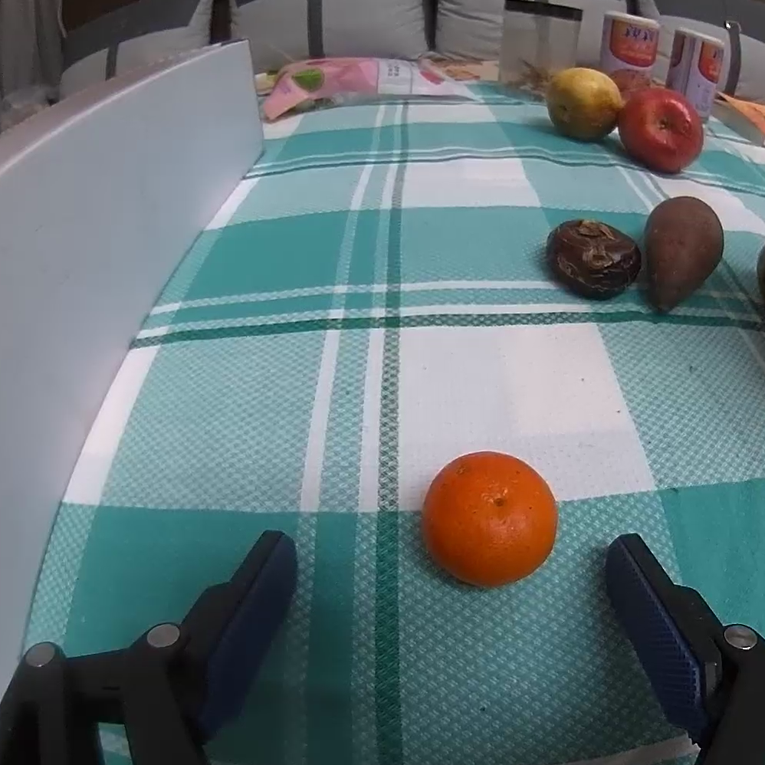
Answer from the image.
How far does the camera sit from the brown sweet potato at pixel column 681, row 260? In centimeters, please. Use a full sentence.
The scene depth at the brown sweet potato at pixel column 681, row 260 is 17.4 cm.
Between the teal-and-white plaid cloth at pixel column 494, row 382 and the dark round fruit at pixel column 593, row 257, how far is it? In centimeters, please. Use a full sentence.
The distance of the dark round fruit at pixel column 593, row 257 from the teal-and-white plaid cloth at pixel column 494, row 382 is about 7.2 cm.
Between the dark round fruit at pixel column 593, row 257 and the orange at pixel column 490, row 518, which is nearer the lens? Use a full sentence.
Looking at the orange at pixel column 490, row 518 and the dark round fruit at pixel column 593, row 257, what sits nearer the lens is the orange.
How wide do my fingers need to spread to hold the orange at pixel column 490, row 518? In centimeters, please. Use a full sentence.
The real width of the orange at pixel column 490, row 518 is roughly 3.2 cm.
